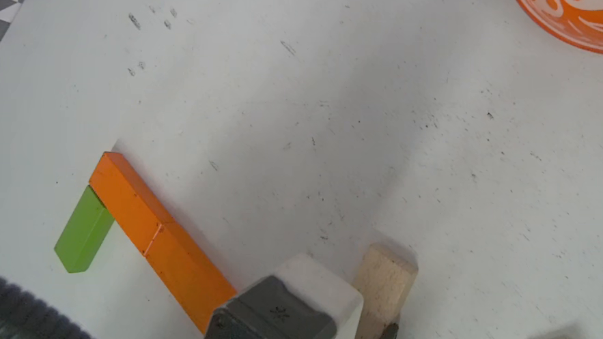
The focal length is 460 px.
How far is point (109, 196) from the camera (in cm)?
34.8
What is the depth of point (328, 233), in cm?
27.8
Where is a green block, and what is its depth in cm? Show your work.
Pixel: (90, 220)
Edges: (64, 269), (101, 202)
Size in the image = sqrt((101 - 64)^2 + (269 - 202)^2) = 77 px
Actual size: about 5.9 cm
Distance = focal length * actual size / size in the image = 460 * 5.9 / 77 = 35.2 cm
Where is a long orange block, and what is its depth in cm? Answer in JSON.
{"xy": [195, 279], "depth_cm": 30.3}
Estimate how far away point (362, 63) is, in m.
0.286
